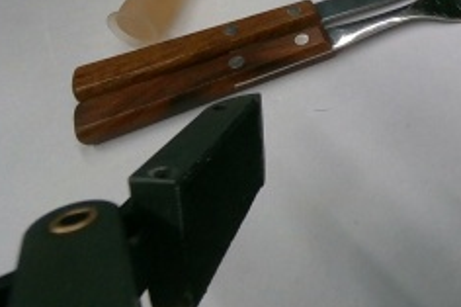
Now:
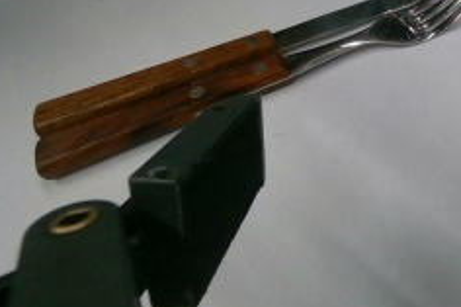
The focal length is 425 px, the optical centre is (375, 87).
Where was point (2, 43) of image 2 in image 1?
[40, 5]
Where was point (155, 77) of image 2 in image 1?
[193, 44]
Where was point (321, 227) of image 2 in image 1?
[366, 210]
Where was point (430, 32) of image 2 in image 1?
out of view
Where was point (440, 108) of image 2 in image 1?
out of view
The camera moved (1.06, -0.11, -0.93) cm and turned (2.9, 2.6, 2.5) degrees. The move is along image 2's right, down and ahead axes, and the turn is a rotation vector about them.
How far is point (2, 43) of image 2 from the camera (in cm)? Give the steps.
Match in image 1: (40, 5)
Lens distortion: small
With the camera's turn undone = (40, 5) rotated by (-2.9, -2.6, -2.5) degrees = (7, 40)
Parallax in x = 7 - 2 = 5 px, too small to triangulate
Depth ~ 21.8 cm
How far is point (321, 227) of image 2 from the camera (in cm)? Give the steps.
Match in image 1: (366, 210)
Lens distortion: small
With the camera's turn undone = (366, 210) rotated by (-2.9, -2.6, -2.5) degrees = (352, 235)
Parallax in x = 352 - 321 = 31 px
Pixels from centre = 352 - 375 = -23 px
Depth = (focal length * move right - pixels from centre * move ahead) / parallax = (425 * 1.06 - (-23) * (-0.93)) / 31 = (450.5 - 21.39) / 31 = 429.11 / 31 = 13.8 cm
